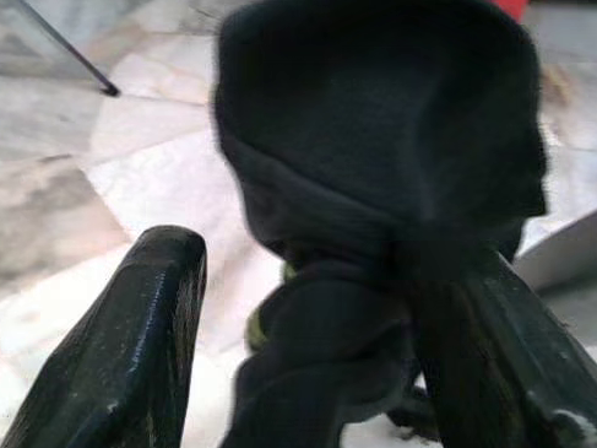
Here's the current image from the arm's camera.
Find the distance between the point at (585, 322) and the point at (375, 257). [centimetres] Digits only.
32.6

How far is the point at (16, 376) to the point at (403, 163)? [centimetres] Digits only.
92.2

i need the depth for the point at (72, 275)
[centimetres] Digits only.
92.1

